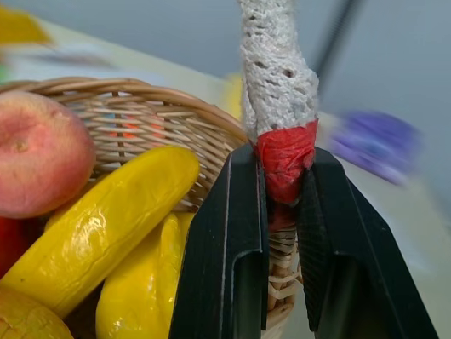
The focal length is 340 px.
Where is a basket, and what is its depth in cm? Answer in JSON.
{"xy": [131, 116], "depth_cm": 21.9}
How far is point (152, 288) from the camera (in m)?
0.148
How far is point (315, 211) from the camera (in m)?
0.067
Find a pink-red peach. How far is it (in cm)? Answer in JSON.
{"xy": [33, 146], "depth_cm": 15.8}
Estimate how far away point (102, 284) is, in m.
0.158
